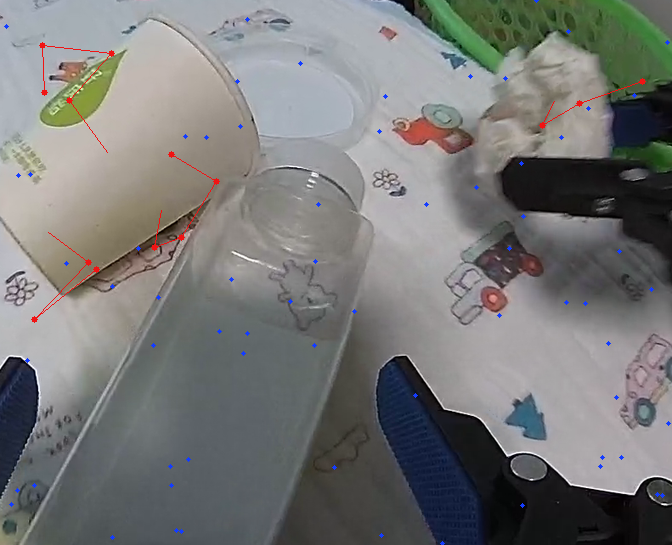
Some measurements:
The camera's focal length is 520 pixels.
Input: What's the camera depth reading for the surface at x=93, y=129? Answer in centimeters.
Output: around 13.9cm
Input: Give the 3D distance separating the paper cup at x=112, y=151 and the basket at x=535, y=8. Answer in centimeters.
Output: around 46.5cm
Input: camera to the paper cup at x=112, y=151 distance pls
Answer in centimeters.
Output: around 14.1cm
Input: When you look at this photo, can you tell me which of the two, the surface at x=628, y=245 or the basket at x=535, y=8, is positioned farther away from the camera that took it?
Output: the basket at x=535, y=8
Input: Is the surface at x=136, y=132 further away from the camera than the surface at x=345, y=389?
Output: no
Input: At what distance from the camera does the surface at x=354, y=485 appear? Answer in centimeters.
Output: around 15.6cm
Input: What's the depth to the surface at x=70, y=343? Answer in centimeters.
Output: around 16.2cm
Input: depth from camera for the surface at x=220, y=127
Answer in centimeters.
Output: around 15.9cm
